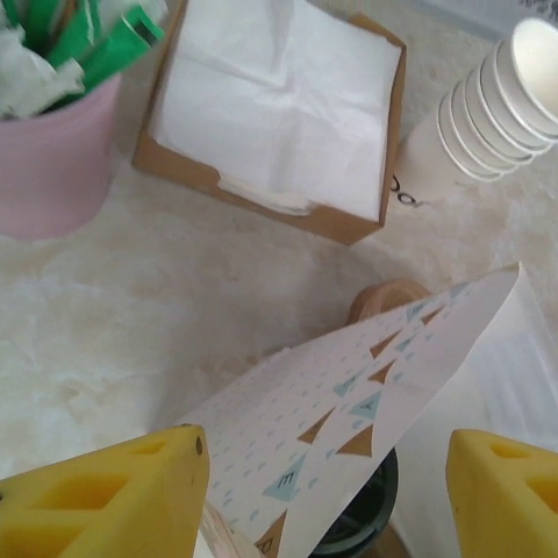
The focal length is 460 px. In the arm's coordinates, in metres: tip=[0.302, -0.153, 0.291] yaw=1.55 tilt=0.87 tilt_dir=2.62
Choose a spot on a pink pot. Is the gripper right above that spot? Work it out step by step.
Pink pot: pixel (30, 151)
Where the gripper would land: (139, 422)
Gap right in the image ≈ -0.080 m
Gap up in the image ≈ 0.124 m
Image right, in the arm's axes = (cos(yaw), sin(yaw)) = (cos(1.55), sin(1.55)) = (0.021, 1.000)
Image up, in the arm's axes = (-sin(yaw), cos(yaw)) = (-1.000, 0.021)
Move = gap right × image right + gap up × image up = -0.080 × (0.021, 1.000) + 0.124 × (-1.000, 0.021) = (-0.126, -0.077) m
Goal = tip + move = (0.302, -0.153) + (-0.126, -0.077) = (0.176, -0.230) m
Distance to move = √((-0.126)² + (-0.077)²) = 0.148 m
Lined up (within 0.02 m)? 0.148 ≥ 0.02, so no
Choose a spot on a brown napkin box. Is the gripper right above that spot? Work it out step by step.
Brown napkin box: pixel (263, 200)
Where the gripper would land: (139, 422)
Gap right in the image ≈ 0.070 m
Gap up in the image ≈ 0.173 m
Image right, in the arm's axes = (cos(yaw), sin(yaw)) = (cos(1.55), sin(1.55)) = (0.021, 1.000)
Image up, in the arm's axes = (-sin(yaw), cos(yaw)) = (-1.000, 0.021)
Move = gap right × image right + gap up × image up = 0.070 × (0.021, 1.000) + 0.173 × (-1.000, 0.021) = (-0.172, 0.074) m
Goal = tip + move = (0.302, -0.153) + (-0.172, 0.074) = (0.130, -0.079) m
Distance to move = √((-0.172)² + 0.074²) = 0.187 m
Lined up (within 0.02 m)? 0.187 ≥ 0.02, so no
